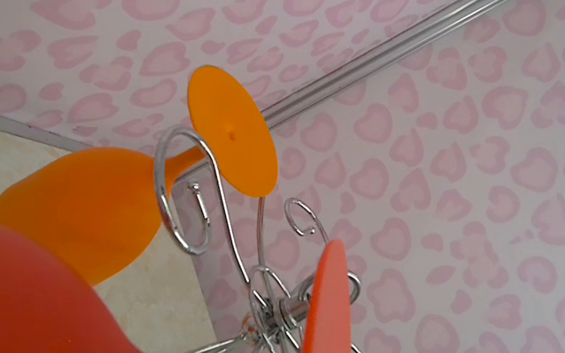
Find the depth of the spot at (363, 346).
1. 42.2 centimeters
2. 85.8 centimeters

2

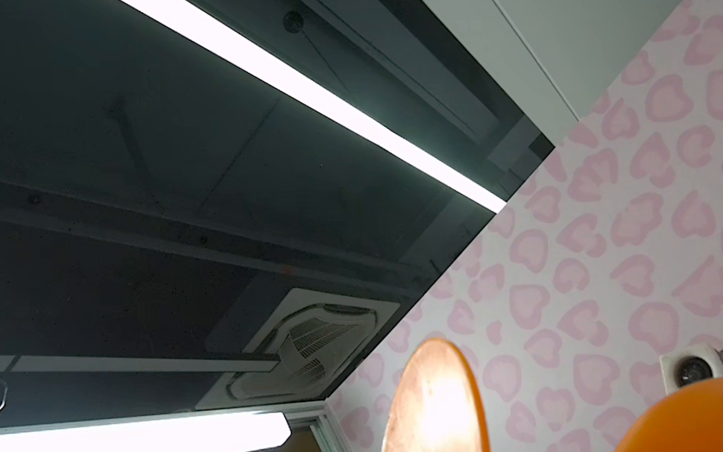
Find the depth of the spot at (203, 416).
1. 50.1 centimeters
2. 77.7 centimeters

2

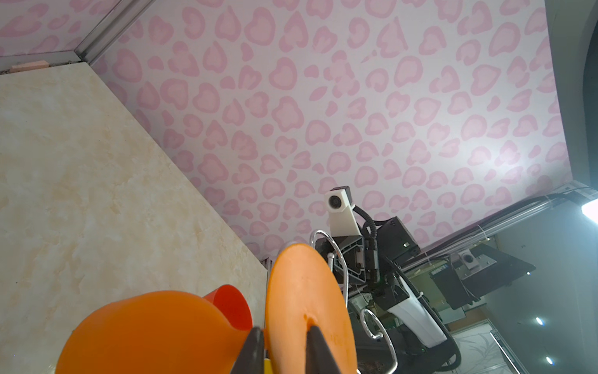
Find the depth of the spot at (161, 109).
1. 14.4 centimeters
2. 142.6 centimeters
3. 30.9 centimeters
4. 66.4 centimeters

4

